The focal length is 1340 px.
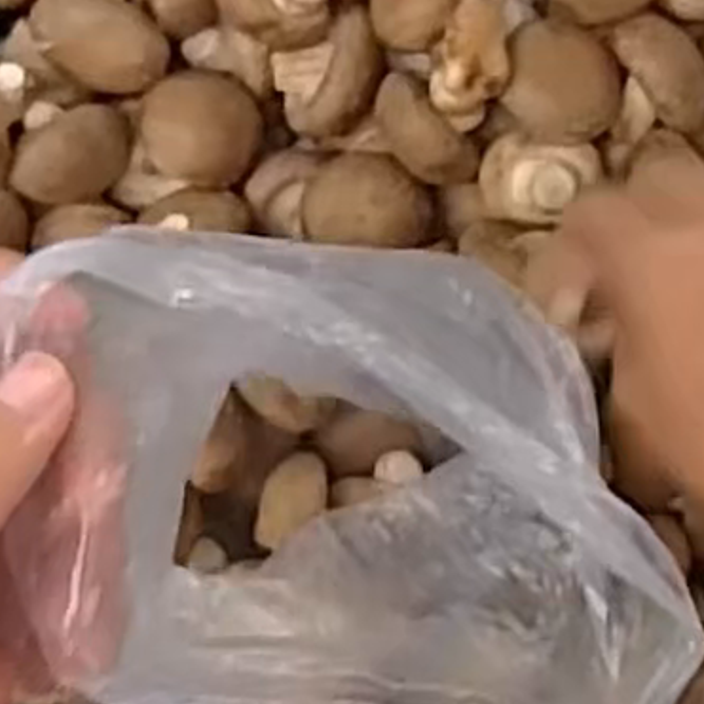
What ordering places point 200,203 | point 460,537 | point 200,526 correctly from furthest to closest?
point 200,203
point 200,526
point 460,537

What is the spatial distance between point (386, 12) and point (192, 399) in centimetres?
24.5

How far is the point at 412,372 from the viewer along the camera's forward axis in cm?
30.9

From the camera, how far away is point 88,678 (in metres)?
0.296

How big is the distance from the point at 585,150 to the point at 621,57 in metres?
0.040

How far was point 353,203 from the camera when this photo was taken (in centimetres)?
52.3

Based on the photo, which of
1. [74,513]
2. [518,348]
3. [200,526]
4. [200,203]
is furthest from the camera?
[200,203]

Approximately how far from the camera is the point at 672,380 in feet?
1.239

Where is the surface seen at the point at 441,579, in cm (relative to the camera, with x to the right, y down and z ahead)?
(2.8, 7.1, 41.4)

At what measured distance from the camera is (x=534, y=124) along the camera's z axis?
1.667 feet

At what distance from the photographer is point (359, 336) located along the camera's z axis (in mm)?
303

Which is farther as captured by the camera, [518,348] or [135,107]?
[135,107]

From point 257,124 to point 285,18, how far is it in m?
0.047

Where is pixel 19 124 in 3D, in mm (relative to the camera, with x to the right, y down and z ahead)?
(-127, -88, 534)

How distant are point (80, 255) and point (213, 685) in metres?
0.104

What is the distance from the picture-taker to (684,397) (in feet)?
1.229

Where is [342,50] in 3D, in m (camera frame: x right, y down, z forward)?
(-0.003, -0.120, 0.536)

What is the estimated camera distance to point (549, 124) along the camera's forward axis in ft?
1.669

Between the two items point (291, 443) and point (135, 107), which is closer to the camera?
point (291, 443)

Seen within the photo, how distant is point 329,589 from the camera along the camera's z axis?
41.2 cm

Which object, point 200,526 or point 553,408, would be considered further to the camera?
point 200,526

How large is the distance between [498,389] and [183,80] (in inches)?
10.08

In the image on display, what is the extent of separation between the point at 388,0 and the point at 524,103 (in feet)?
0.230
